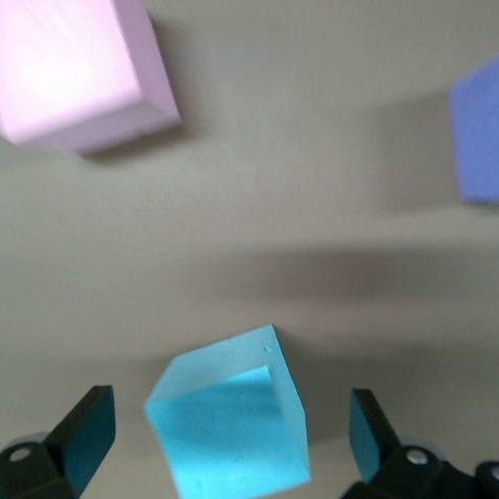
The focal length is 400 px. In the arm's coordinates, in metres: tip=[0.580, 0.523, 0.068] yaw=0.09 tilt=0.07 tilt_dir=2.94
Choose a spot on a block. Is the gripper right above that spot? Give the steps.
Block: pixel (224, 410)
Going straight down, the gripper lands at: (241, 377)
Offset right in the picture ~ -0.008 m
Offset up in the picture ~ -0.015 m
Picture right, in the arm's axes = (cos(yaw), sin(yaw)) = (cos(0.09), sin(0.09)) = (0.996, 0.090)
Picture up, in the arm's axes = (-sin(yaw), cos(yaw)) = (-0.090, 0.996)
Move = offset right * picture right + offset up * picture up = -0.008 * (0.996, 0.090) + (-0.015) * (-0.090, 0.996) = (-0.007, -0.016) m
New position = tip + move = (0.580, 0.523) + (-0.007, -0.016) = (0.573, 0.507) m
Length of the move = sqrt((-0.007)**2 + (-0.016)**2) = 0.017 m
Lined up (within 0.02 m)? 0.017 < 0.02, so yes
